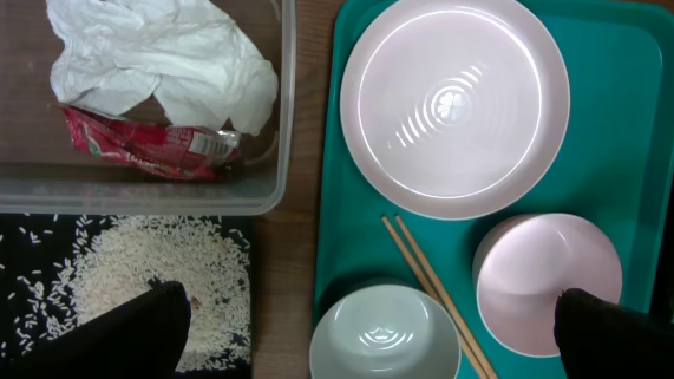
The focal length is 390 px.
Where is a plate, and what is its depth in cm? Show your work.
Pixel: (456, 100)
Opposite edges: (372, 184), (537, 19)
Size in the image = √((537 - 372)² + (184 - 19)²) = 233 px
Physical size ≈ 18.5 cm
Depth = focal length · physical size / size in the image = 390 · 18.5 / 233 = 31.0 cm
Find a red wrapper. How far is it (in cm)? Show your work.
Pixel: (177, 152)
Opposite edges: (71, 134), (232, 160)
Size in the image = √((232 - 71)² + (160 - 134)²) = 163 px
Physical size ≈ 12.3 cm
Depth = focal length · physical size / size in the image = 390 · 12.3 / 163 = 29.4 cm
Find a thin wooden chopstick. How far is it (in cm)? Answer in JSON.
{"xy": [424, 280], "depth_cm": 34.0}
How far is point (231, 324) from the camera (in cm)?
33.6
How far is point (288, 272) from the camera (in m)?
0.339
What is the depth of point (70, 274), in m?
0.320
